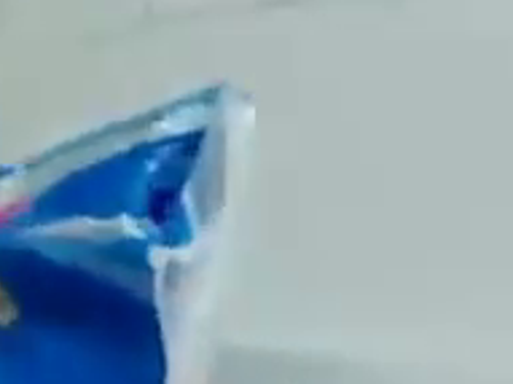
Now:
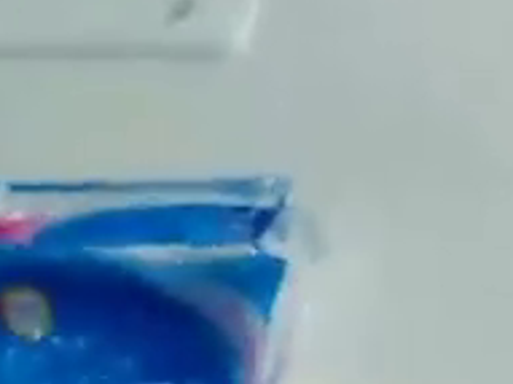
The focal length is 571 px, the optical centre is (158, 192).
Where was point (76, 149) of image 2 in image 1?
[345, 51]
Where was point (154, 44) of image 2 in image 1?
out of view
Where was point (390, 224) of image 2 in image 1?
out of view
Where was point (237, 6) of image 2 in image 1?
out of view
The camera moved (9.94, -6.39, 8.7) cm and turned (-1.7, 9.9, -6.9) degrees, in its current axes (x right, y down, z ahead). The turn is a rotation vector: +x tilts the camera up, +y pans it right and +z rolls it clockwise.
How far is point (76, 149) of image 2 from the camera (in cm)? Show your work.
Same point in image 1: (345, 51)
Lens distortion: too large to triangulate
Depth ≈ 24.3 cm
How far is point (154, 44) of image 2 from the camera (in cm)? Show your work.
Same point in image 1: out of view, so can't triangulate
Depth ≈ 28.0 cm
